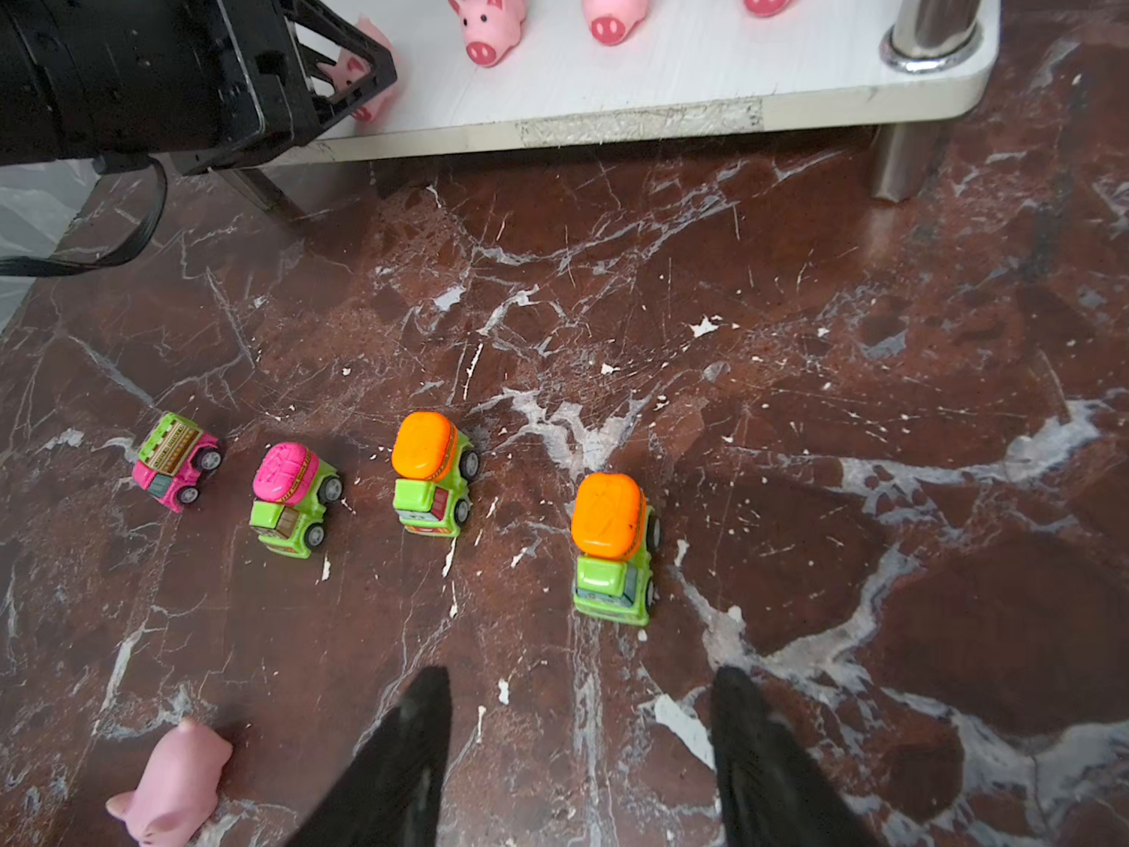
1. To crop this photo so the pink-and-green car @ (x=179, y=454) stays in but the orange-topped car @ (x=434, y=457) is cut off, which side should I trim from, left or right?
Right.
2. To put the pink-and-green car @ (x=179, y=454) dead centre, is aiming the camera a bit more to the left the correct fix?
Yes.
